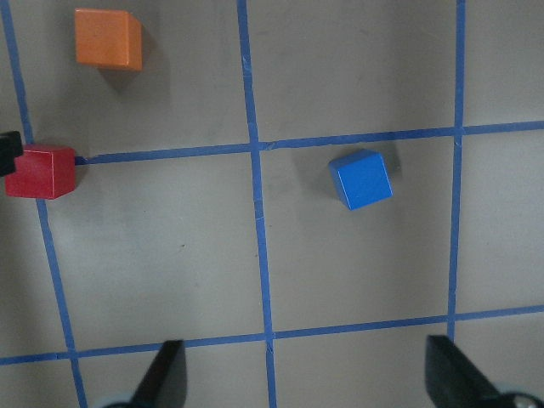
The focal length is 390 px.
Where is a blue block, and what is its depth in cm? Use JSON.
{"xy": [359, 173], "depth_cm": 41.2}
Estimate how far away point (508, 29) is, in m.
0.437
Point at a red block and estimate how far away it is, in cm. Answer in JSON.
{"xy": [44, 174], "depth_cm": 39.4}
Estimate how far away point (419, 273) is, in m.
0.500
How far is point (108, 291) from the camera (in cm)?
47.9
